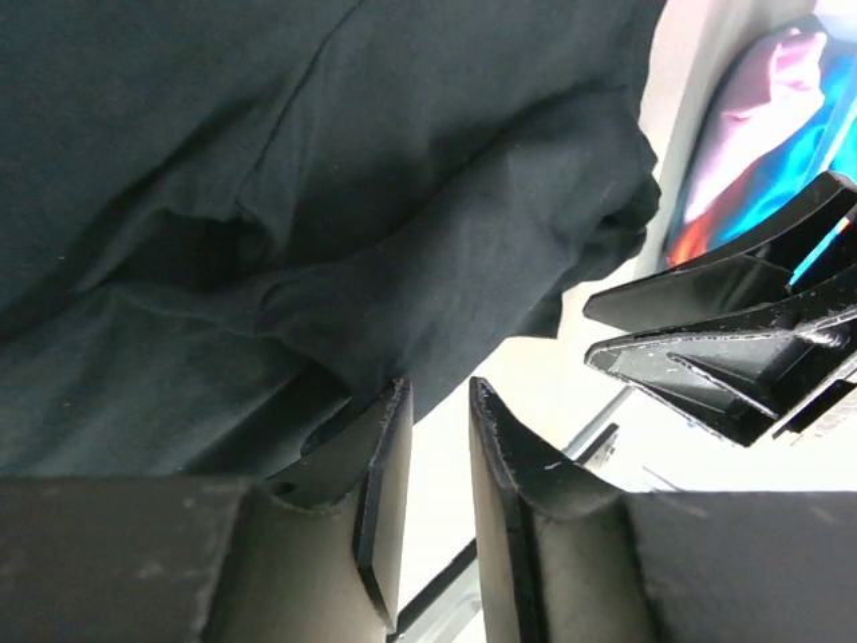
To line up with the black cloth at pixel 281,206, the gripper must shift left.
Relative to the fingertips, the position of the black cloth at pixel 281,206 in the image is higher.
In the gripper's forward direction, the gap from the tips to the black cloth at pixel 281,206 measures 0.025 metres.
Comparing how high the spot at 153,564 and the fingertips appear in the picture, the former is lower.
